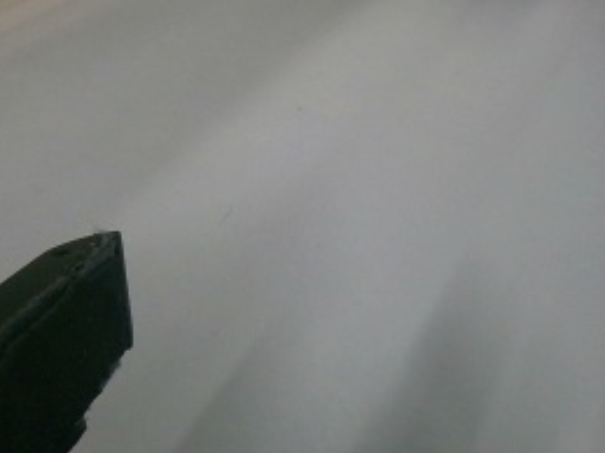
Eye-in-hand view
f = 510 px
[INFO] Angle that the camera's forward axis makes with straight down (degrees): 35°
